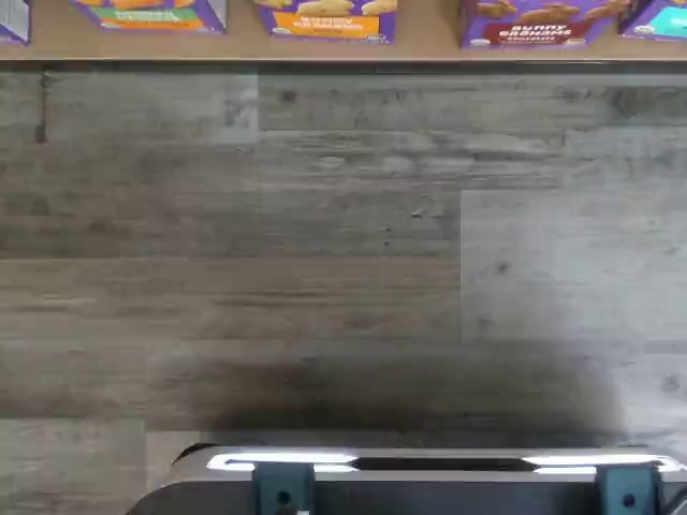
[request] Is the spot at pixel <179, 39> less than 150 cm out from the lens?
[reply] Yes
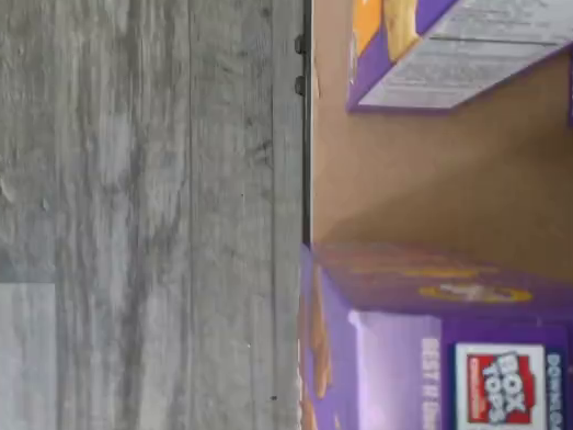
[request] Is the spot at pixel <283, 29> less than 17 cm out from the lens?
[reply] No
